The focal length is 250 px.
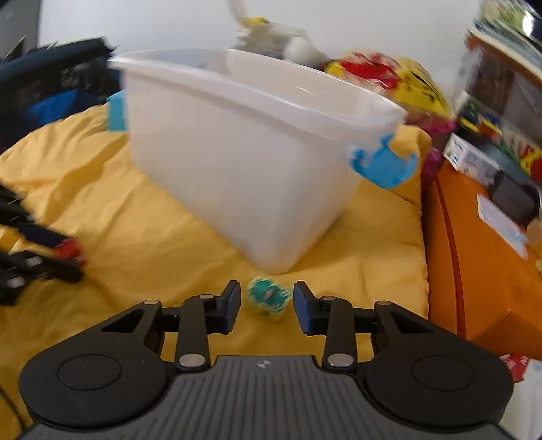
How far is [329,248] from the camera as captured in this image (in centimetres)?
23.1

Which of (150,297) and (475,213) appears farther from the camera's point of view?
(475,213)

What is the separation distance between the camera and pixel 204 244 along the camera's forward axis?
20.9cm

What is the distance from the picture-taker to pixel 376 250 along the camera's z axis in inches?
9.32

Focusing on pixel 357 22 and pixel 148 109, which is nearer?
pixel 148 109

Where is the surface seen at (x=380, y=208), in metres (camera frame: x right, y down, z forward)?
(0.138, -0.023, 0.290)

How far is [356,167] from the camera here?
144 millimetres

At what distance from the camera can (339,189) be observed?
0.597 ft

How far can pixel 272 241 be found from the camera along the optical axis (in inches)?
7.06

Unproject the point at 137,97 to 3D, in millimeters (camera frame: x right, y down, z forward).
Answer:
(-126, -125, 197)

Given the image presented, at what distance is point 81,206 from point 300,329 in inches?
9.43

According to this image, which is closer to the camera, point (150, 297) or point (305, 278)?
point (150, 297)

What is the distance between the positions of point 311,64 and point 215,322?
1.986 feet

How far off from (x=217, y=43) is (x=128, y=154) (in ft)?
2.05

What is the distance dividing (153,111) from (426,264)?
311 millimetres

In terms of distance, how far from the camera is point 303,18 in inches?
20.01

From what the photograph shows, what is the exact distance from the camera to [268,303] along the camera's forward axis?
169 millimetres

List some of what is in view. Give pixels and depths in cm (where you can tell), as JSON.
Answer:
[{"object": "green frog", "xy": [269, 298], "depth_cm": 17.2}, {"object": "orange box", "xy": [481, 257], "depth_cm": 15.5}, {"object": "dark bag", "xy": [51, 85]}]
